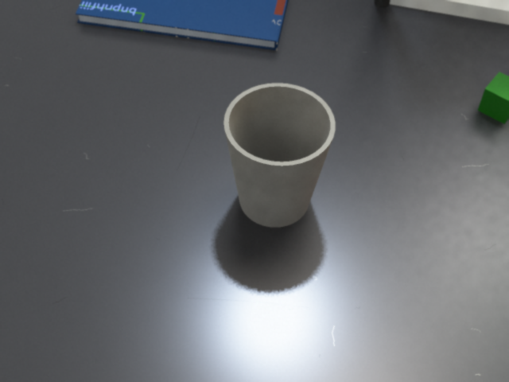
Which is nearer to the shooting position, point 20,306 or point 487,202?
point 20,306

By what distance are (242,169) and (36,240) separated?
5.83 inches

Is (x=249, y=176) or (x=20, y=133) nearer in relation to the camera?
(x=249, y=176)

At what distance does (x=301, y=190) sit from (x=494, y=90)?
0.606 ft

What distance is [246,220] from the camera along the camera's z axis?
1.796 ft

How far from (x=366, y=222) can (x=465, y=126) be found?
0.120m

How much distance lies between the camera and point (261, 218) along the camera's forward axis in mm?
537

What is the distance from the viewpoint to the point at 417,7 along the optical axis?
685 millimetres

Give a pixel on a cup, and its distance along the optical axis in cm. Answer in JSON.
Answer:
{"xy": [277, 137], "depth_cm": 54.6}

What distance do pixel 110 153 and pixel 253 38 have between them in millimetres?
153

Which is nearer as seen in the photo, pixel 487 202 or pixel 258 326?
pixel 258 326

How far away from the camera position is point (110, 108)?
1.992ft

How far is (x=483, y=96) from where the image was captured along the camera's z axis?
0.603m

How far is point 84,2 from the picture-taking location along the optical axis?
66.5cm

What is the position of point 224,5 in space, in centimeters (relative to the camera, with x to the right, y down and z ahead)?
(-2.4, -15.2, 66.7)

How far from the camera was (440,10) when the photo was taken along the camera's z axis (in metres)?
0.681

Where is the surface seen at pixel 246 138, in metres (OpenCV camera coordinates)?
(-0.005, -0.035, 0.536)

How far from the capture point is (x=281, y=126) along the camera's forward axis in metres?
0.540
